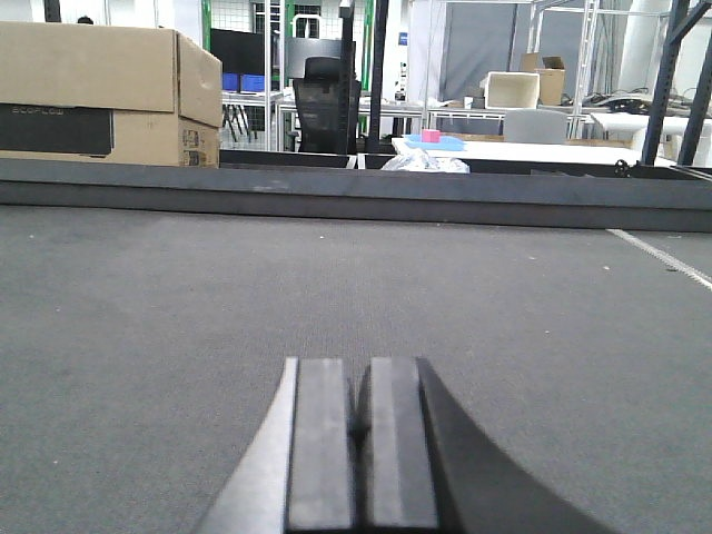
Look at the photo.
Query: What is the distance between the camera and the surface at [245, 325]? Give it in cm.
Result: 52.7 centimetres.
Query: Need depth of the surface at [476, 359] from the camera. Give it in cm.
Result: 48.1 centimetres.
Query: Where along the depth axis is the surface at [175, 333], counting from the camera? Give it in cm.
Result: 50.6 centimetres.
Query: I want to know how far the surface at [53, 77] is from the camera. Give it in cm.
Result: 92.3 centimetres.
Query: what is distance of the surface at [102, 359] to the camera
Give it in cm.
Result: 45.5 centimetres.
